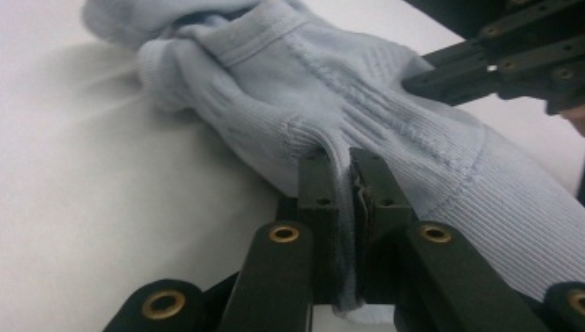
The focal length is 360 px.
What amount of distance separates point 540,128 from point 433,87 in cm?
25.0

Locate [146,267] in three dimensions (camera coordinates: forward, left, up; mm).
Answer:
(157, 64, -44)

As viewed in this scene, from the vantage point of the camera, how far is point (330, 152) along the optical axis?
11.9cm

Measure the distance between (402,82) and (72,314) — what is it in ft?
0.57

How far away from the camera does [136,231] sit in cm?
16.5

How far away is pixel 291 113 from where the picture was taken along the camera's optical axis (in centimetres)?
13.7

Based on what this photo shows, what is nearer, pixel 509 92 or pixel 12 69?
pixel 509 92

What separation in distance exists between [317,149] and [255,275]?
0.07 meters

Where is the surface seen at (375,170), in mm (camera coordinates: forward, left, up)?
(99, -23, -1)

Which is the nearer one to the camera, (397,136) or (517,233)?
(517,233)

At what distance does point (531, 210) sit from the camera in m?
0.11

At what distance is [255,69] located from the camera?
0.17 m

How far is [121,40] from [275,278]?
177mm

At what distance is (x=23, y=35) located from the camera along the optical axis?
0.22 metres

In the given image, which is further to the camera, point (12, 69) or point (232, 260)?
point (12, 69)

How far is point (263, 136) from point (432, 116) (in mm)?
66

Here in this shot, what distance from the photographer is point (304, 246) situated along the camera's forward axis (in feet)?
0.23

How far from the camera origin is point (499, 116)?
1.092ft

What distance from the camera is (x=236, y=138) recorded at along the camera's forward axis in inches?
6.62

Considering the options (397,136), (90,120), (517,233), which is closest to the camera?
(517,233)

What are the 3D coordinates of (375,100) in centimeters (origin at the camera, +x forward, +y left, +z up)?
(14.6, -3.4, 2.7)

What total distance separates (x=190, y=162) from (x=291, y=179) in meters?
0.07

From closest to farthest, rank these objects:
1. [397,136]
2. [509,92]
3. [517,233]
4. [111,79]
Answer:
[517,233], [397,136], [509,92], [111,79]
